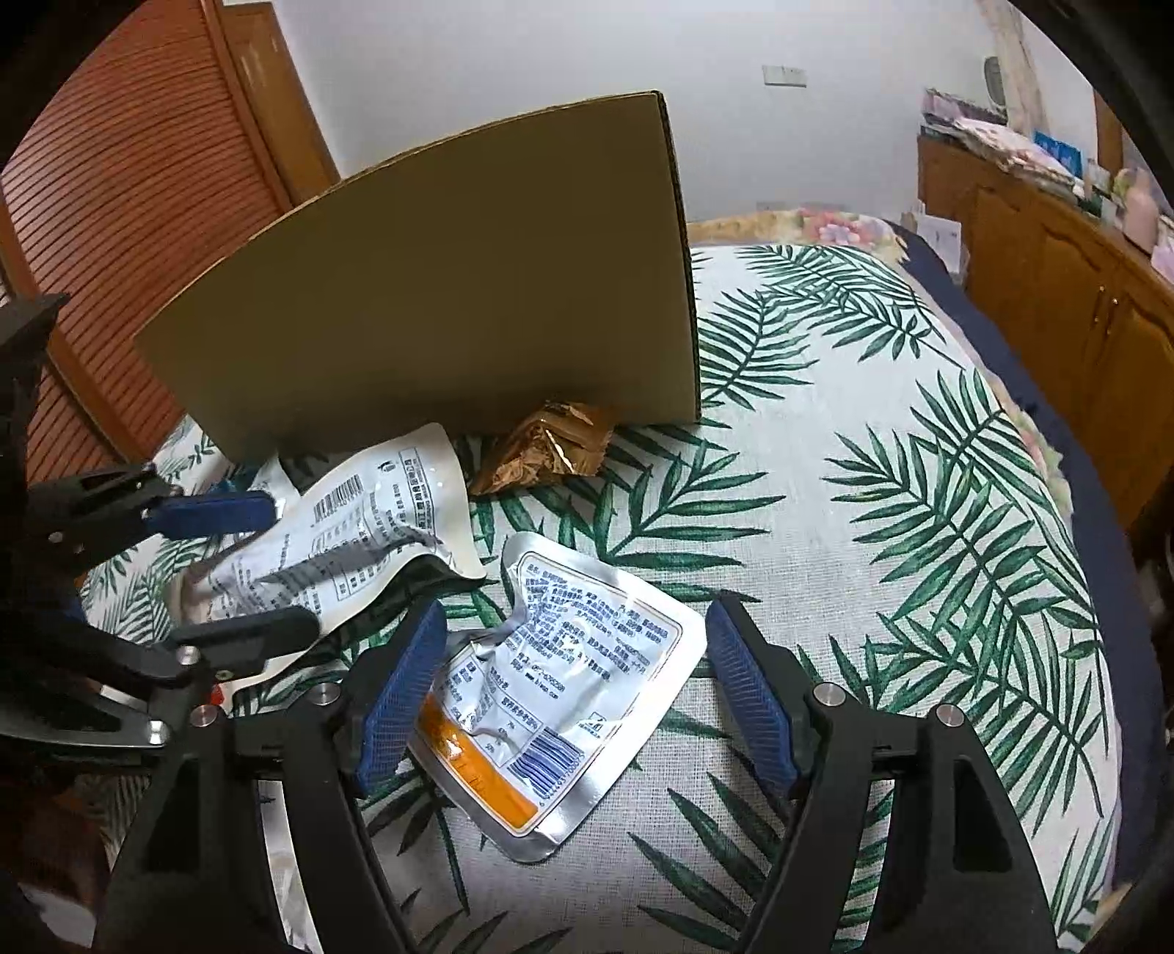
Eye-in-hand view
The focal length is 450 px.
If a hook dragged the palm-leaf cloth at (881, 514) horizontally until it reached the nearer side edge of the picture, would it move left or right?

right

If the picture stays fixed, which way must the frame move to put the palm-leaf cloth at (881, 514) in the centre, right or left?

right

